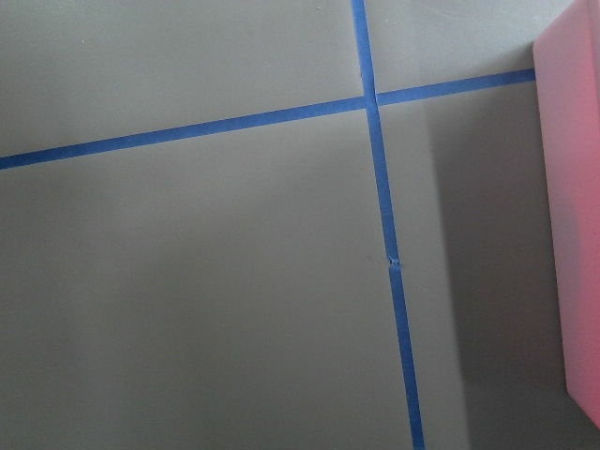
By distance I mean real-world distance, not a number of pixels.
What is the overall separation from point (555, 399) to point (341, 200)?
0.818 ft

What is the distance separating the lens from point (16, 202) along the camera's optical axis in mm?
379

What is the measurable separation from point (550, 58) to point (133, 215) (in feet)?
1.15

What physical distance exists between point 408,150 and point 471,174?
55 mm

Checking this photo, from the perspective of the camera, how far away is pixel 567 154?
308 millimetres

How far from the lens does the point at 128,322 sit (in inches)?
15.14

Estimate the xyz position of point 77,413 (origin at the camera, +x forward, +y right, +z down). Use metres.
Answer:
(0.395, -0.203, 0.169)

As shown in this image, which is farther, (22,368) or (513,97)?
(22,368)

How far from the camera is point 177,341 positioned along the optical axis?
1.259 ft

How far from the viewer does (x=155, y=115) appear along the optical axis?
0.37m

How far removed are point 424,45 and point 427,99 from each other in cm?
4.3

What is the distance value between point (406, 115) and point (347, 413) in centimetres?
25.9

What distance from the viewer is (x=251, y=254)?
1.224ft

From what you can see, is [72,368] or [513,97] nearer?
[513,97]

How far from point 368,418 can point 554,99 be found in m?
0.30

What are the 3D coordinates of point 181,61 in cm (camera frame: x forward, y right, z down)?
(36.1, -9.8, -13.8)

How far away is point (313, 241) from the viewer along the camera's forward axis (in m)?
0.37

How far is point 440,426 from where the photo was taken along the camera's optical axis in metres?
0.38

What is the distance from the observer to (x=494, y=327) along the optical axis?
0.37m

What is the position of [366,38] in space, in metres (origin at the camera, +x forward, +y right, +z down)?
(0.351, 0.053, -0.152)
